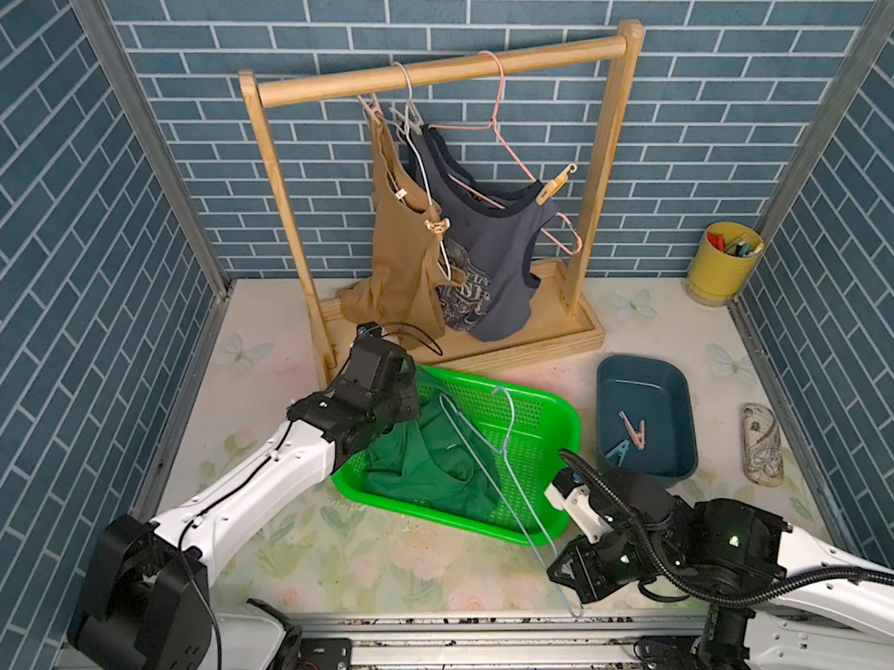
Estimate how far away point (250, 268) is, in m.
1.24
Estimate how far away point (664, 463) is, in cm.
93.7
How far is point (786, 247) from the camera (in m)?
1.09
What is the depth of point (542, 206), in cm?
80.1
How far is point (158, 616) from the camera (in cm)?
40.8
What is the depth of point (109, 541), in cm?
42.7
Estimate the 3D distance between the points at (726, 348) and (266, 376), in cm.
95.4
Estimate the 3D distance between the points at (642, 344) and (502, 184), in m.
0.44
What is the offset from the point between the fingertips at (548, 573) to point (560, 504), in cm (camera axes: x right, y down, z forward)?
1.0, -9.9, -2.8
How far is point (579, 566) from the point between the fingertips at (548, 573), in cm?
10.7
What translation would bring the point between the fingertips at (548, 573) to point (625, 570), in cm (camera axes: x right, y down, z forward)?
6.8, -5.1, -10.6
